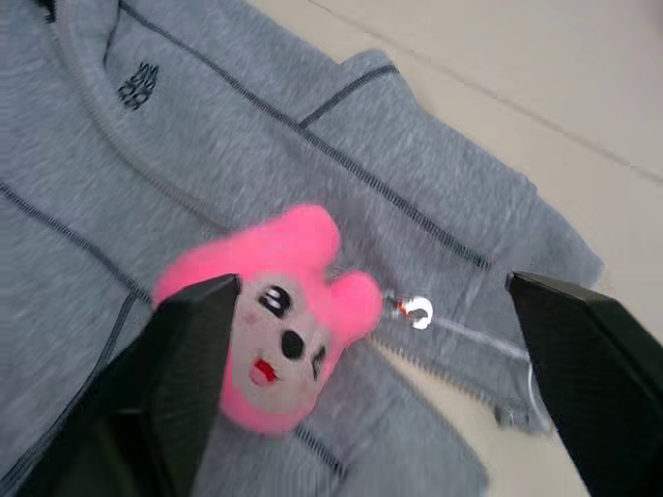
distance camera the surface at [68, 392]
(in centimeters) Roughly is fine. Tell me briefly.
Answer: From where the picture was taken, the surface at [68, 392] is about 18 centimeters away.
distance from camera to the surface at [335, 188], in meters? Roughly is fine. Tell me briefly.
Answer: The z-distance from the camera to the surface at [335, 188] is 0.22 meters.
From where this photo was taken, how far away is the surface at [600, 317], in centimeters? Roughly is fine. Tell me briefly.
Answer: The camera sees the surface at [600, 317] at a depth of 7 centimeters.
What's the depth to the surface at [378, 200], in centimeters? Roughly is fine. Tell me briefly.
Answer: Looking through the camera, the surface at [378, 200] is about 22 centimeters away.
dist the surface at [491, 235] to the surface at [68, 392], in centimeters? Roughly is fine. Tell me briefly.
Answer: Straight-line distance, the surface at [491, 235] to the surface at [68, 392]: 22 centimeters.
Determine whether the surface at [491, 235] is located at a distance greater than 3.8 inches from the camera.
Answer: Yes
